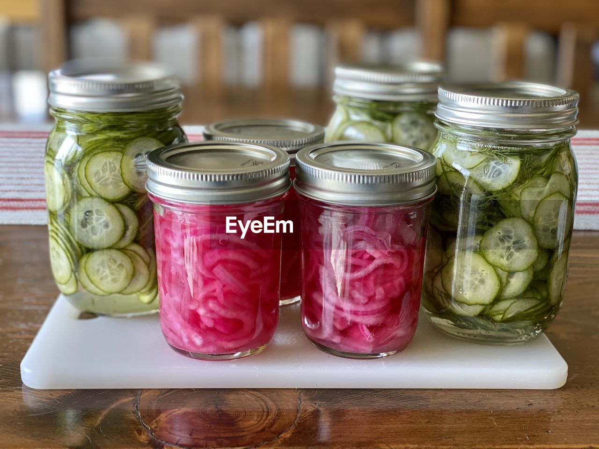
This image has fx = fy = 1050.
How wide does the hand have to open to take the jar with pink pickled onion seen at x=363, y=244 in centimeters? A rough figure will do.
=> Roughly 8 centimeters.
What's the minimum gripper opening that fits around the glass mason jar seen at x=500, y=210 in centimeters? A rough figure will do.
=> Roughly 9 centimeters.
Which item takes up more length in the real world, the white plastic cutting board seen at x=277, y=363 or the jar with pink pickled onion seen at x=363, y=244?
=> The white plastic cutting board.
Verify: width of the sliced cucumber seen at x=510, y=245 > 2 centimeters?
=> Yes.
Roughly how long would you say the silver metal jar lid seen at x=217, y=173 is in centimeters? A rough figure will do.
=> Roughly 9 centimeters.
